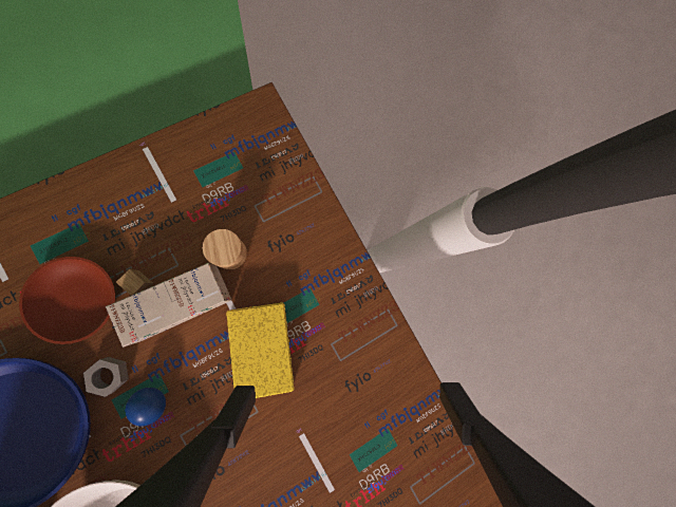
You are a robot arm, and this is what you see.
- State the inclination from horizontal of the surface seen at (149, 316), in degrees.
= 0
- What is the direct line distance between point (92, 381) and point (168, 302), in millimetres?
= 136
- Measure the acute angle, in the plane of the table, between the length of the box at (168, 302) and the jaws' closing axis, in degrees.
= 24
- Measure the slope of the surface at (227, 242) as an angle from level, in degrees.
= 0
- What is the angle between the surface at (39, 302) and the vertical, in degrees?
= 51
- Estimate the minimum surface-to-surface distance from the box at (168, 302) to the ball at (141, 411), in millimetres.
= 56
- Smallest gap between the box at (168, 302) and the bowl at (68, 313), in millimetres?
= 5
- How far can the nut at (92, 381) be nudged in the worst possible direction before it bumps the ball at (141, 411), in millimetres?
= 20
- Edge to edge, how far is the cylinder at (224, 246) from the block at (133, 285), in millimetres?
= 82
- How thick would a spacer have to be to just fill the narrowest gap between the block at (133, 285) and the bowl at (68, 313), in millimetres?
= 6
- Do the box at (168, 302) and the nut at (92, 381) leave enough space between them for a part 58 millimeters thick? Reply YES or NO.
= NO
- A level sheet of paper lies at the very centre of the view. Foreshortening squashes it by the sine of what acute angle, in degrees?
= 79
